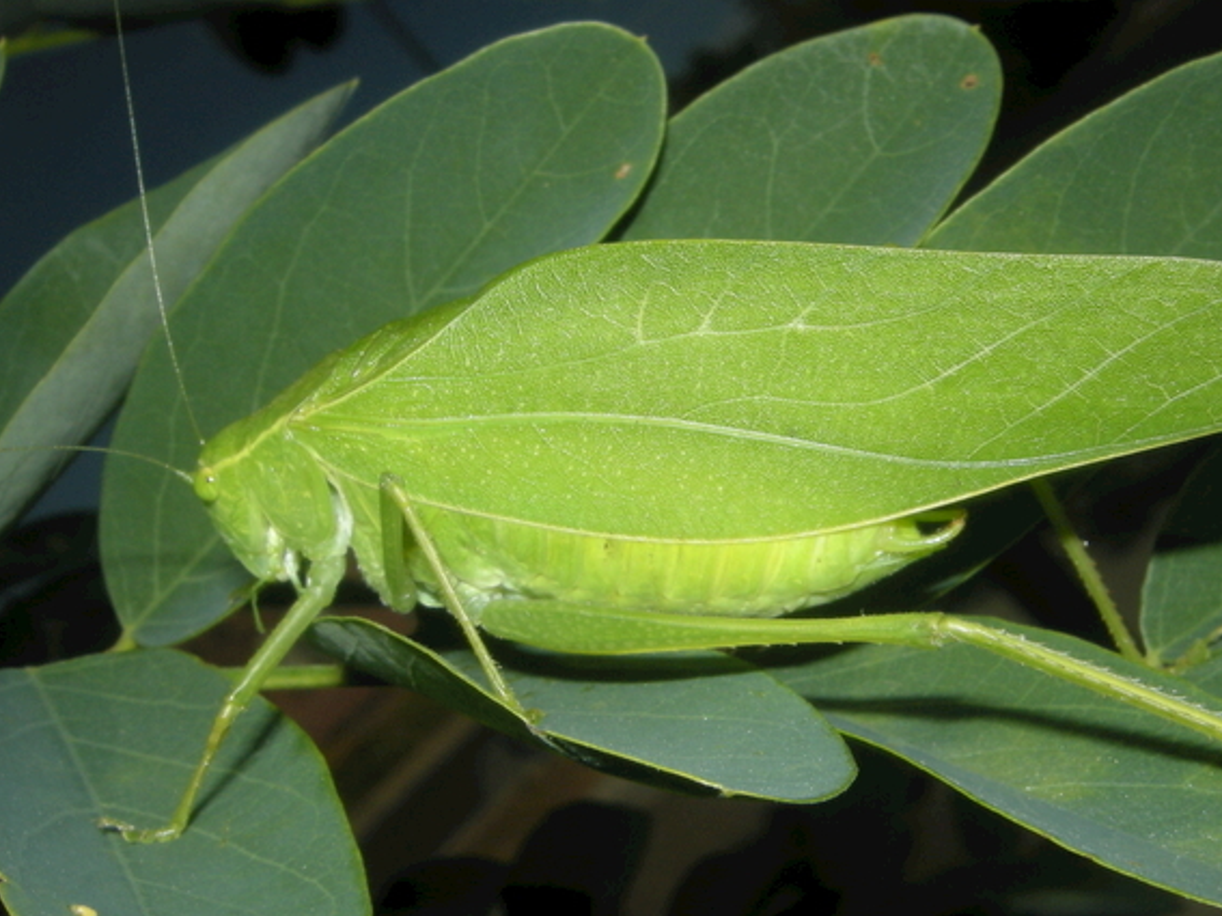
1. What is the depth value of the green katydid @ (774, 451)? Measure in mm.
59 millimeters.
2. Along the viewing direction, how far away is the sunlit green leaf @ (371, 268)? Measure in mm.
61 millimeters.
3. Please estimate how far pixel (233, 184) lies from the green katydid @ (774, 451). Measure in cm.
2.4 centimeters.
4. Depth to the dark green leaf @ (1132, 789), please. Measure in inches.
2.0 inches.
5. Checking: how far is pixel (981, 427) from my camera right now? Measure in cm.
5.5 centimeters.
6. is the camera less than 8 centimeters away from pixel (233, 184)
Yep.
